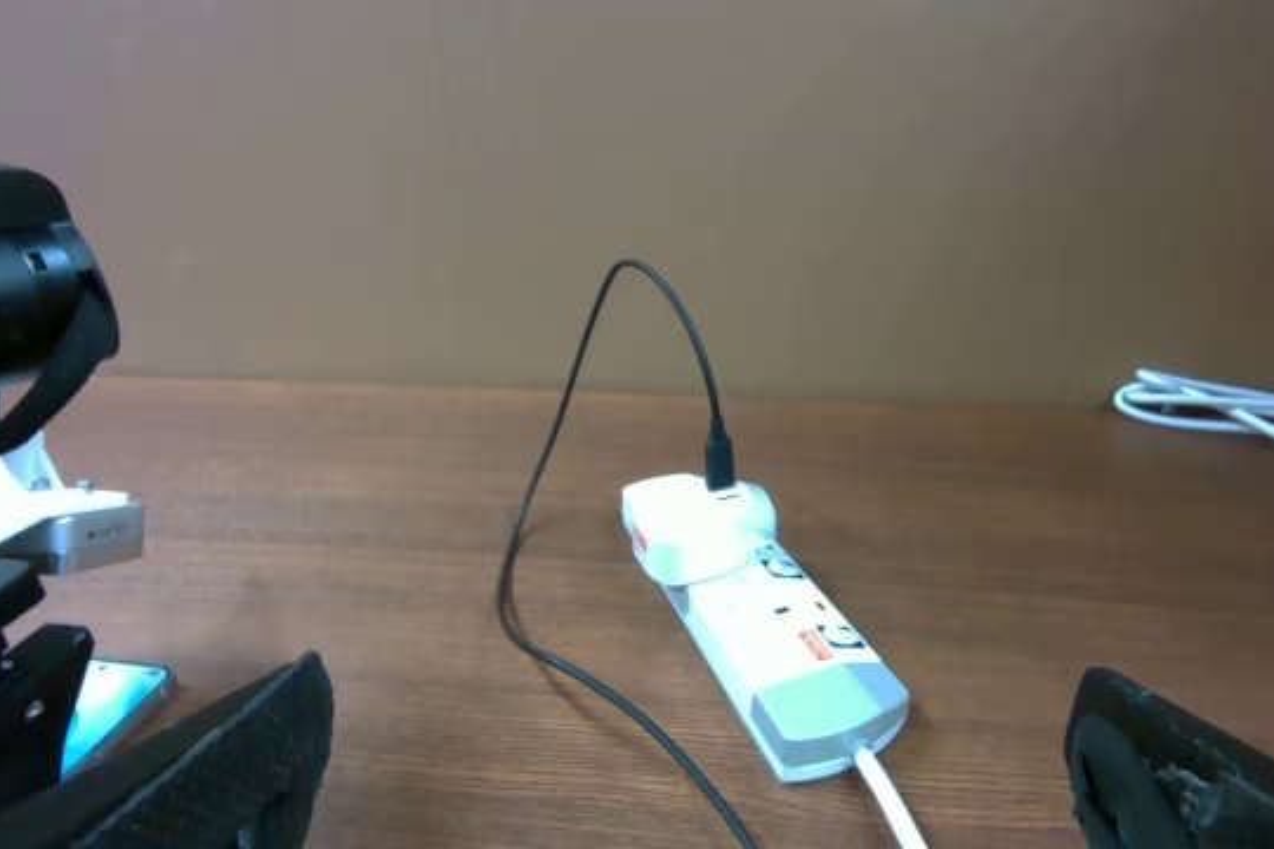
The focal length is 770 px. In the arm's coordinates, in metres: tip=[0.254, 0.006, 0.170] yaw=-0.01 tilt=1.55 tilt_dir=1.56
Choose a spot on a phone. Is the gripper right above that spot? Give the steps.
Phone: pixel (128, 687)
Going straight down, the gripper lands: below the image
Gap right in the image ≈ -0.243 m
Gap up in the image ≈ 0.173 m
Image right, in the arm's axes = (cos(yaw), sin(yaw)) = (cos(-0.01), sin(-0.01)) = (1.000, -0.010)
Image up, in the arm's axes = (-sin(yaw), cos(yaw)) = (0.010, 1.000)
Move = gap right × image right + gap up × image up = -0.243 × (1.000, -0.010) + 0.173 × (0.010, 1.000) = (-0.241, 0.175) m
Target = tip + move = (0.254, 0.006) + (-0.241, 0.175) = (0.013, 0.181) m
Distance to move = √((-0.241)² + 0.175²) = 0.298 m
Lined up (within 0.02 m)? 0.298 ≥ 0.02, so no
